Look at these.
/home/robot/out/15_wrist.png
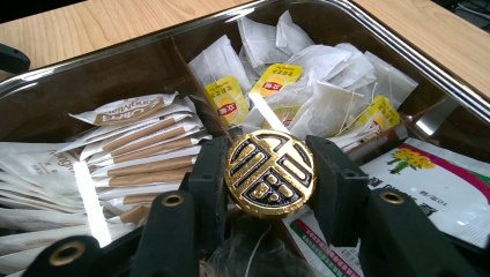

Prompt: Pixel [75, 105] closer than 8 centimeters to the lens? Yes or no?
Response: No

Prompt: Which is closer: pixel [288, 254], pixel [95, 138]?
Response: Pixel [288, 254]

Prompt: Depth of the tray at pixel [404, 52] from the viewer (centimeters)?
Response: About 15.5 centimeters

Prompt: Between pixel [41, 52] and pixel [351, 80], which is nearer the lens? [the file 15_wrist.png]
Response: Pixel [351, 80]

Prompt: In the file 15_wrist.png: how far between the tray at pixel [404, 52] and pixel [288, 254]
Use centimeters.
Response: About 14.1 centimeters

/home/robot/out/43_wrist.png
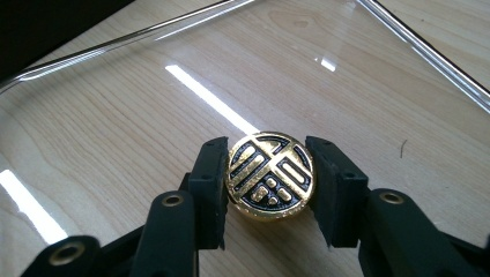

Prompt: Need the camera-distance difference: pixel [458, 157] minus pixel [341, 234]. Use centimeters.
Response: About 4.8 centimeters

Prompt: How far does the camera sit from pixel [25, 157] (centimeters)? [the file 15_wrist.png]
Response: About 14.0 centimeters

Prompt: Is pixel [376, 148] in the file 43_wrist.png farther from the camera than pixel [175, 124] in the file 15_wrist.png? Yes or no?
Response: No

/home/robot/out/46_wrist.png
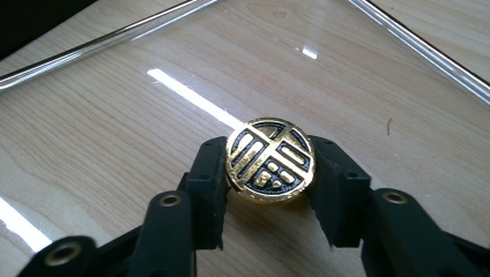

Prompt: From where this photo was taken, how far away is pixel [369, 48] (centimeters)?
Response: About 15.2 centimeters

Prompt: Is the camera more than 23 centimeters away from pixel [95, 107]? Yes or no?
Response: No

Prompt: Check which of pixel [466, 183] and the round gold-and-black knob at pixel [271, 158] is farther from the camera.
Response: Pixel [466, 183]

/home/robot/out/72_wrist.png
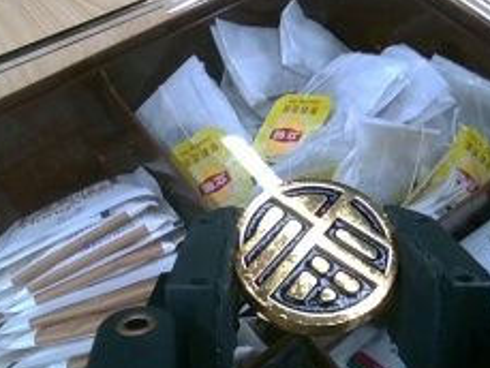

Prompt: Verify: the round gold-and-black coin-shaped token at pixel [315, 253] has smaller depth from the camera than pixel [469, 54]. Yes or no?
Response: Yes

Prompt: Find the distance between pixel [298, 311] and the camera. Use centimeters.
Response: About 8.3 centimeters

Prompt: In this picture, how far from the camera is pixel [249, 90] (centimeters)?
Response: About 18.9 centimeters

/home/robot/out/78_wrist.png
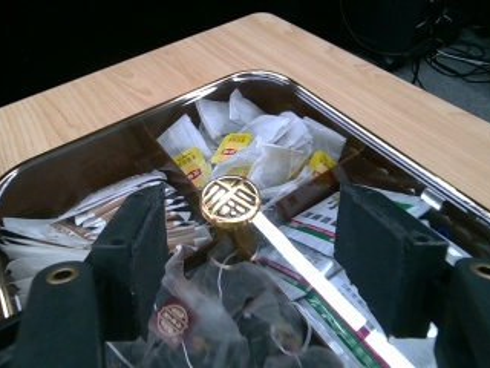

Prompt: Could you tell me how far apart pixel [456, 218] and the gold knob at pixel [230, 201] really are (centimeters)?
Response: About 14.2 centimeters

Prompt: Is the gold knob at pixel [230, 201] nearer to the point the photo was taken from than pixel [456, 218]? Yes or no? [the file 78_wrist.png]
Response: Yes

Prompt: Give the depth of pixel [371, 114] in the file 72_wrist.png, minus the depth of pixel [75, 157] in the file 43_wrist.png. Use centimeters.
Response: 3.8 centimeters

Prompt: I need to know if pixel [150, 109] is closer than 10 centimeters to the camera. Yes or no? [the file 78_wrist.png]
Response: No

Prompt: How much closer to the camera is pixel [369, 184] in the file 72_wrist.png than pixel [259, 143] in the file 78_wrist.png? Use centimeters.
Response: 8.3 centimeters

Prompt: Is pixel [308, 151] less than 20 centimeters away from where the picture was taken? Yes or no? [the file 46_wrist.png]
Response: Yes

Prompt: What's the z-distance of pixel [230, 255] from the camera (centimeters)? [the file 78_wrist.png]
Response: About 19.3 centimeters

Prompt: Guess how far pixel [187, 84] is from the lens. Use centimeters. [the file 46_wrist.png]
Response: About 14.0 centimeters

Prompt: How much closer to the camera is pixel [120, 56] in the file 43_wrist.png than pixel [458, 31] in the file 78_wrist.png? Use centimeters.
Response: 155.7 centimeters

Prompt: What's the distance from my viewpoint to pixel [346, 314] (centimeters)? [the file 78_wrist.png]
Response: About 17.5 centimeters

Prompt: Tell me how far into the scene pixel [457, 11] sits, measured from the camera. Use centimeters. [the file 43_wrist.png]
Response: About 16.2 centimeters

